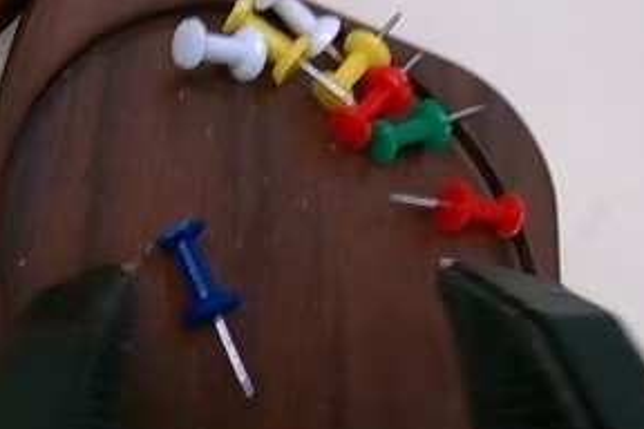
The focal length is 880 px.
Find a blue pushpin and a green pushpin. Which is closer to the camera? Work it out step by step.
Blue pushpin: pixel (213, 302), depth ≈ 11.5 cm
Green pushpin: pixel (425, 128), depth ≈ 14.2 cm
Compare the depths: 11.5 < 14.2
Answer: blue pushpin
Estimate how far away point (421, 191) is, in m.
0.141
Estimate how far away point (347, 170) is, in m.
0.137
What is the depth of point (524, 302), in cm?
8.5
